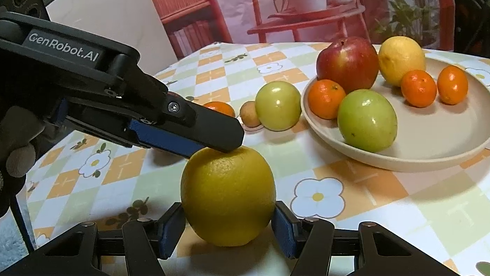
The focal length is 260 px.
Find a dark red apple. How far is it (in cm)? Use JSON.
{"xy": [348, 62], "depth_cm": 21.4}
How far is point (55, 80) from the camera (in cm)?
9.2
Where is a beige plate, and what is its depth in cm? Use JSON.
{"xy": [437, 136], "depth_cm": 16.4}
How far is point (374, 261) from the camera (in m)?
0.061
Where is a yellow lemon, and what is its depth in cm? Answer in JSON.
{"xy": [227, 191], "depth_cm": 11.7}
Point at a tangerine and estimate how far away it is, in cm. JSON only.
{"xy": [326, 93], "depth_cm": 21.4}
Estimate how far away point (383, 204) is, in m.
0.146
